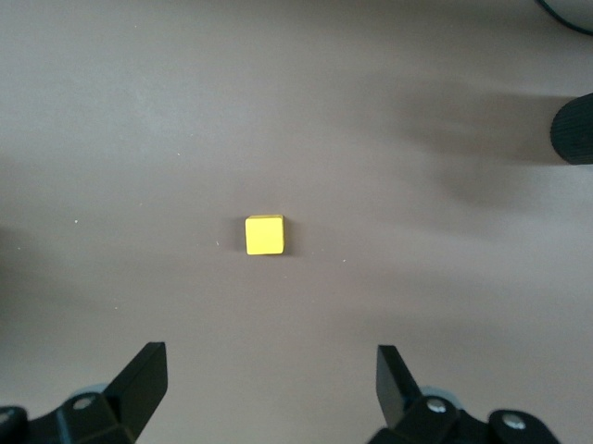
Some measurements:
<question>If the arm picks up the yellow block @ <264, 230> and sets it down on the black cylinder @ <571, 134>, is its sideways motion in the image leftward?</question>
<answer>no</answer>
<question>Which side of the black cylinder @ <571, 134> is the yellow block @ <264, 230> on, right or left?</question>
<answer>left</answer>
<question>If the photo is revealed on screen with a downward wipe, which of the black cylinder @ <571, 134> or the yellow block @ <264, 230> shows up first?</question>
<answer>the black cylinder</answer>
